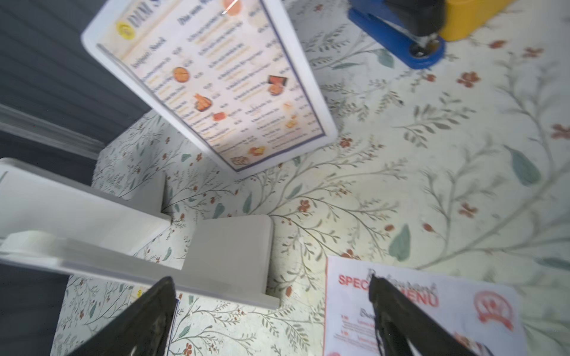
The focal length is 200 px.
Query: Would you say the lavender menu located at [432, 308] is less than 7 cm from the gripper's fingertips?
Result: No.
